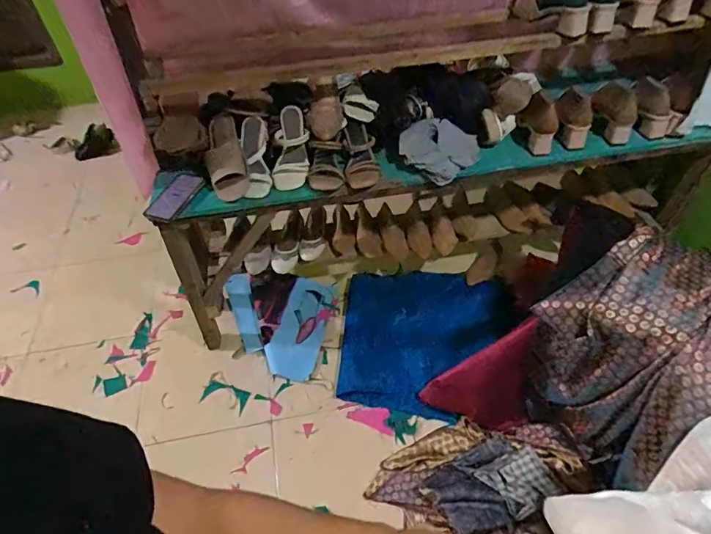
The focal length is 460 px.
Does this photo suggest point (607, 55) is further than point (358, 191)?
Yes

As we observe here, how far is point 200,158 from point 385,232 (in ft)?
2.297

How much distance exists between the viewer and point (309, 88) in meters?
1.298

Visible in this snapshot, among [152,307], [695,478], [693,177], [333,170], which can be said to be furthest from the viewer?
[152,307]

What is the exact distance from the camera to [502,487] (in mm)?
1165

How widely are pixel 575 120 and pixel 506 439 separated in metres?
0.863

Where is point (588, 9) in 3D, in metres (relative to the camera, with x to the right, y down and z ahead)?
(0.524, -0.578, 1.032)

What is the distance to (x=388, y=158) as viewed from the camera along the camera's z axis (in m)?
1.179

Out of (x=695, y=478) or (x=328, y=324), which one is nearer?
(x=695, y=478)

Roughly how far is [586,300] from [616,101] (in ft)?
1.818

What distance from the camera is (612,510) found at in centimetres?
71.1

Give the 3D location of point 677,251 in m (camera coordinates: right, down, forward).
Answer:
(0.722, -0.035, 1.031)

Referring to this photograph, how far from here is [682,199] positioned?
1480 millimetres

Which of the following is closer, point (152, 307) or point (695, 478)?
point (695, 478)

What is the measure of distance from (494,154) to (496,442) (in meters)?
0.761

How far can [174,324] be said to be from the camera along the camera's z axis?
165.0cm

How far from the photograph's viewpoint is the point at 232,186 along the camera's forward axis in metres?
1.114

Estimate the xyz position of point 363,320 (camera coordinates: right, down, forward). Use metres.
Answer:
(0.027, 0.191, 1.633)

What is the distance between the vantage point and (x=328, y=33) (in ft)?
3.676

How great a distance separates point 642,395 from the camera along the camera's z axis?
3.144ft

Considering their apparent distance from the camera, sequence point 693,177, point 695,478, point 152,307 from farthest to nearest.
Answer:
point 152,307 → point 693,177 → point 695,478

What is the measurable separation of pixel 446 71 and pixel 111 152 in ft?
6.051

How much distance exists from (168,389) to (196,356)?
0.430 feet
